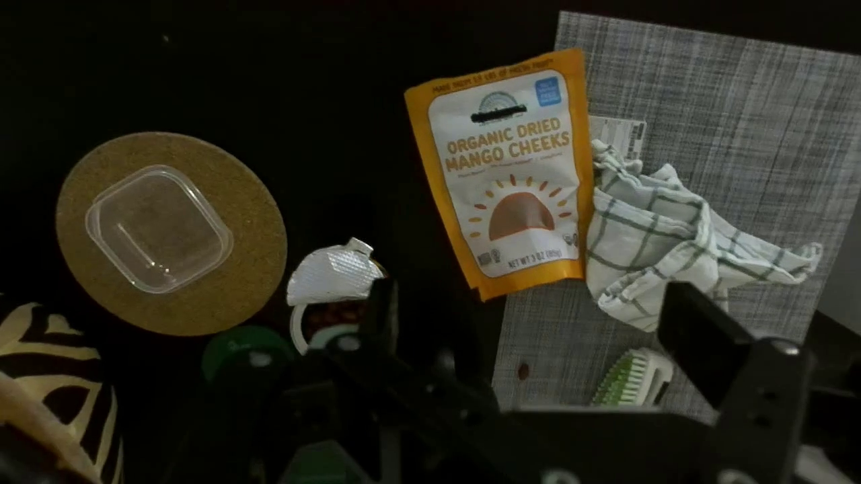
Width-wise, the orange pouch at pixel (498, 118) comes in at 135 millimeters.
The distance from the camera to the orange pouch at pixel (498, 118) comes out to 402 millimeters.
